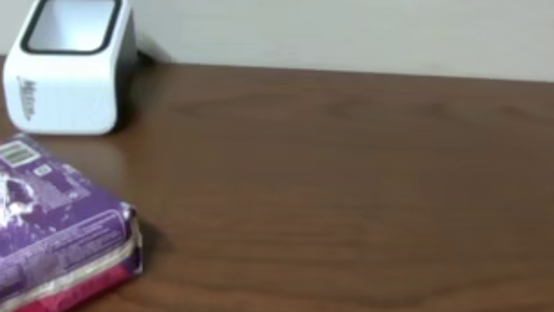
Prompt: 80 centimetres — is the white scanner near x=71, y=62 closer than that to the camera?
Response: Yes.

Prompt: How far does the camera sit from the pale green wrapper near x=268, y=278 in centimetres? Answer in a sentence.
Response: I can't find the pale green wrapper in this picture.

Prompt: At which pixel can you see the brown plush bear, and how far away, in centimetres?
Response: I can't see the brown plush bear here.

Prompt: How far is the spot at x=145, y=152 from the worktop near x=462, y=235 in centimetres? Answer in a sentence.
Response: The distance separating the spot at x=145, y=152 and the worktop near x=462, y=235 is roughly 25.2 centimetres.

